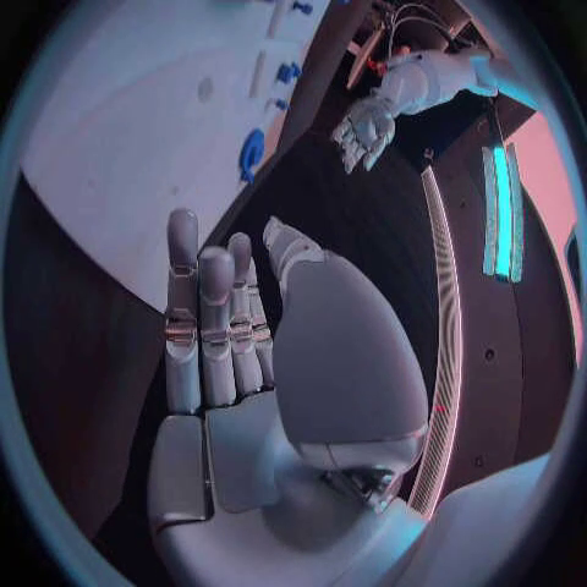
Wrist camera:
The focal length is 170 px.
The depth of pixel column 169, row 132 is 3.3 in.
